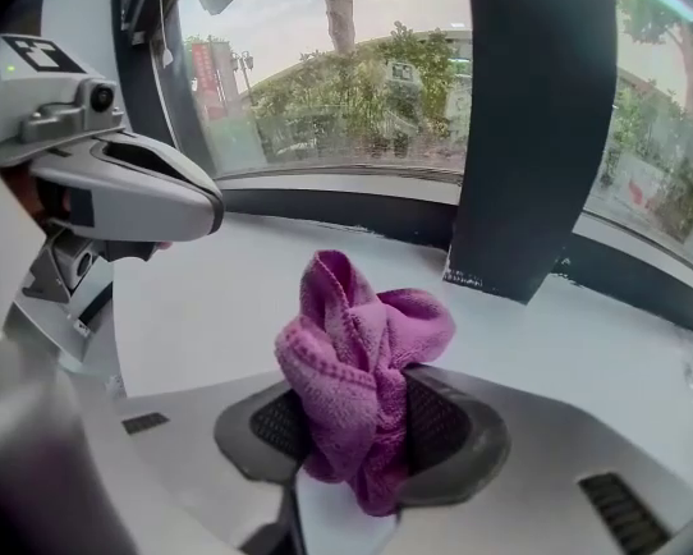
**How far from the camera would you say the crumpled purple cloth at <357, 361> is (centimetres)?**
7.7 centimetres.

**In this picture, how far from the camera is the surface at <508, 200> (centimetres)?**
8.1 centimetres.

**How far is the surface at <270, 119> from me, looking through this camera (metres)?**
0.284 metres.

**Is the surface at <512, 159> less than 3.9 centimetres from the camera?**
No.

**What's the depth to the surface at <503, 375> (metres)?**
0.090 metres.

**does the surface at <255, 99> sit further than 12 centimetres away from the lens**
Yes.

